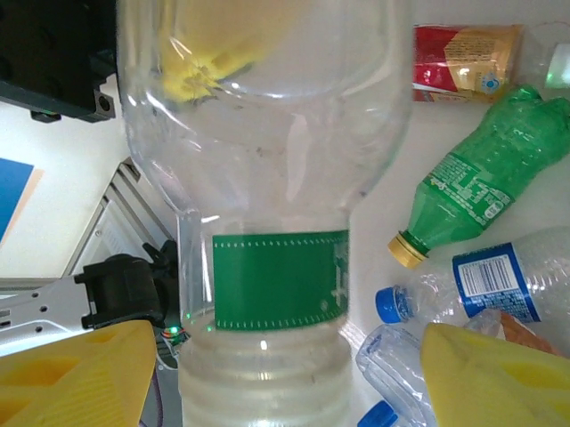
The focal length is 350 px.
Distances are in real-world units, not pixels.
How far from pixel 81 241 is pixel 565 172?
0.728 metres

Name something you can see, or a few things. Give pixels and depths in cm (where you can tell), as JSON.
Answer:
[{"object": "green band", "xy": [280, 280]}, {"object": "green bottle", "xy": [485, 173], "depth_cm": 24.9}, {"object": "red-labelled bottle", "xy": [463, 58], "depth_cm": 26.9}]

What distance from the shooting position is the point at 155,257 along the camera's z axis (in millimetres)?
506

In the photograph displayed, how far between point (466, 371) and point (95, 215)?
699 mm

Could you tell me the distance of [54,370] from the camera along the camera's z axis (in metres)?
0.072

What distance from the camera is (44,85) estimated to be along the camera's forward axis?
10.1 cm

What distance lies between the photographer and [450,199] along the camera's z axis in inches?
10.21

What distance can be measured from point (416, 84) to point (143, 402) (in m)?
0.306

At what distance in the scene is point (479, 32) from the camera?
0.877 ft

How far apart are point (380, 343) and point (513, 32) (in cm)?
26.0

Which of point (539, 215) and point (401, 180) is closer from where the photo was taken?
point (539, 215)

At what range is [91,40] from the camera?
5.00 inches

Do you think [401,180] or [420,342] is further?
[401,180]

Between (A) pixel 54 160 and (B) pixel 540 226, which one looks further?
(A) pixel 54 160

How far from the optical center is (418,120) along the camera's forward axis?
13.36 inches

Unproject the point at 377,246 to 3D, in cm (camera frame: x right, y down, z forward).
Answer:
(9.2, 3.3, 34.4)

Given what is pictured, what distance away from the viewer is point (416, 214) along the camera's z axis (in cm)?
28.5

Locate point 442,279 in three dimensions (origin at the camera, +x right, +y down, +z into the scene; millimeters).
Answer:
(119, 50, 261)
